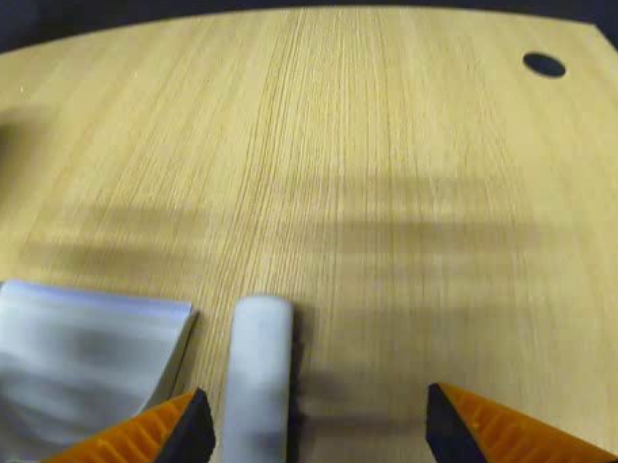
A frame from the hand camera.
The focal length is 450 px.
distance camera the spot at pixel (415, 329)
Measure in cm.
It's roughly 24.4 cm from the lens.

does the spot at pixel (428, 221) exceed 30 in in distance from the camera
nope

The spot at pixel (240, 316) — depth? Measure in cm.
About 22.5 cm.

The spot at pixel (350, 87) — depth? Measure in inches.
Somewhere near 14.6 in.

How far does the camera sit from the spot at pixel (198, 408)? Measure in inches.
I'd say 5.3 in.

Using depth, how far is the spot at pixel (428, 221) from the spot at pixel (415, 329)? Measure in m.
Somewhere around 0.086 m.

